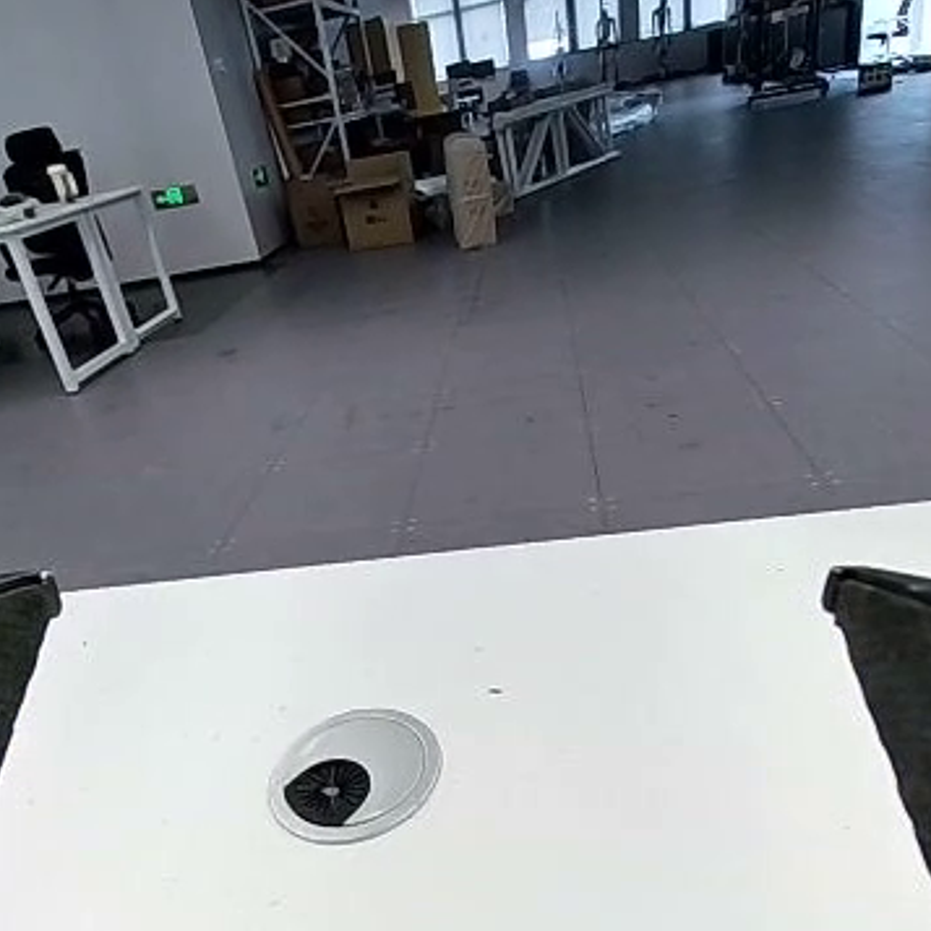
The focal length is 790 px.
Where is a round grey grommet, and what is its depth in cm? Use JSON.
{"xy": [358, 775], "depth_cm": 27.7}
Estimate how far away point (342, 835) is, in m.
0.256
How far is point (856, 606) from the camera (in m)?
0.091
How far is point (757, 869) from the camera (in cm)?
22.1
